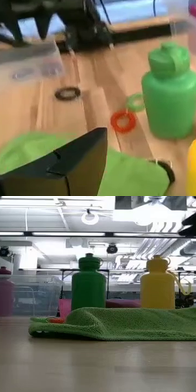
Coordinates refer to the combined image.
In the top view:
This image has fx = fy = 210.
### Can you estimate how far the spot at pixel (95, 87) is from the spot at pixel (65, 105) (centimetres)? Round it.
8 centimetres

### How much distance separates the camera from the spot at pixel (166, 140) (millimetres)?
346 millimetres

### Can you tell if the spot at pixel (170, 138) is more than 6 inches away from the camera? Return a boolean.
True

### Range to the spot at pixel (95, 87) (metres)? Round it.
0.51 metres

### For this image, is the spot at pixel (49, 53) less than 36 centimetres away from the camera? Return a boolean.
False

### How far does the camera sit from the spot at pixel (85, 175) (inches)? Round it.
3 inches

